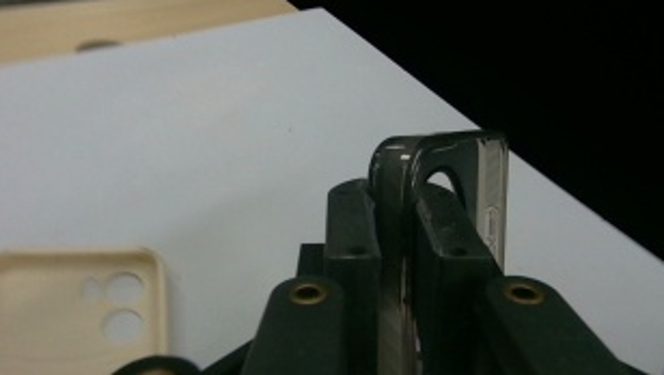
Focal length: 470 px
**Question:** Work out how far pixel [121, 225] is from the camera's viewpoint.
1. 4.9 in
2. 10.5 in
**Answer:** 2

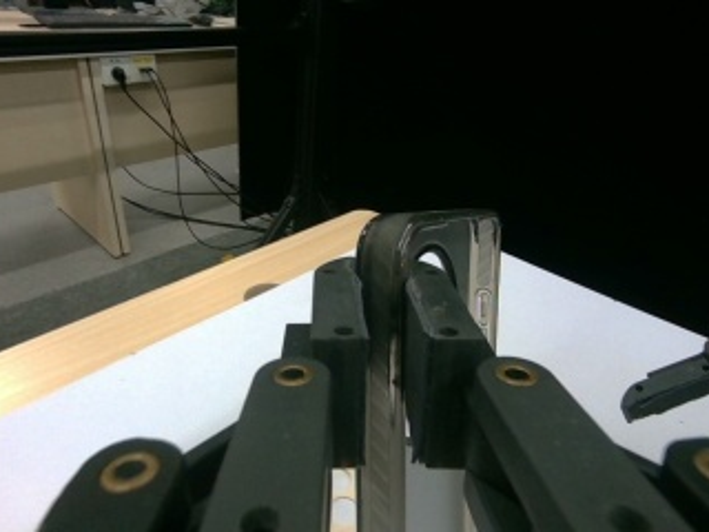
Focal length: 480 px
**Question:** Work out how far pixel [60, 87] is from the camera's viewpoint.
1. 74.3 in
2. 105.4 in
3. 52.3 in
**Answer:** 3

